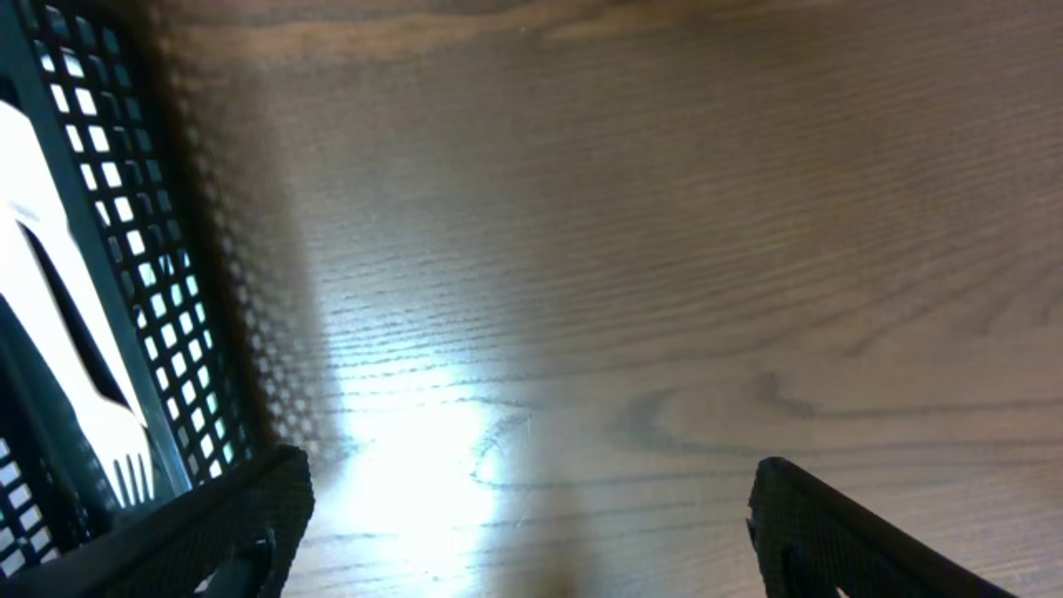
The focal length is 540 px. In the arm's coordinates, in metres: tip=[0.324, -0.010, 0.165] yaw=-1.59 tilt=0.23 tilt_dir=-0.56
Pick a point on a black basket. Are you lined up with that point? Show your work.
Black basket: at (75, 75)
Where the gripper would land: (486, 283)
Error right in the picture ≈ -0.135 m
Error up in the picture ≈ 0.083 m
Picture right, in the arm's axes = (cos(yaw), sin(yaw)) = (cos(-1.59), sin(-1.59)) = (-0.019, -1.000)
Picture up, in the arm's axes = (-sin(yaw), cos(yaw)) = (1.000, -0.019)
Move = error right * picture right + error up * picture up = -0.135 * (-0.019, -1.000) + 0.083 * (1.000, -0.019) = (0.086, 0.133) m
Goal = tip + move = (0.324, -0.010) + (0.086, 0.133) = (0.410, 0.123) m
Distance to move = sqrt(0.086^2 + 0.133^2) = 0.158 m
Lined up (within 0.02 m)? 0.158 >= 0.02, so no
